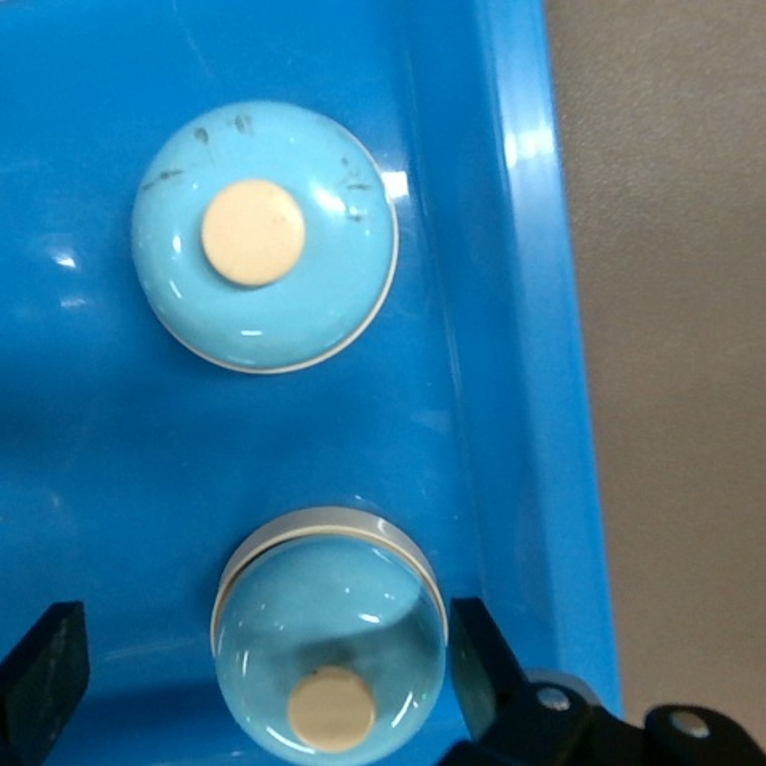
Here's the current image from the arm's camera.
Question: How far into the scene is the blue bell located at (331, 635), counting from the camera?
Answer: Approximately 14.1 cm.

Question: How far should you strafe to line up with the blue bell located at (331, 635)?
Answer: Best guess: 1.6 cm to the right.

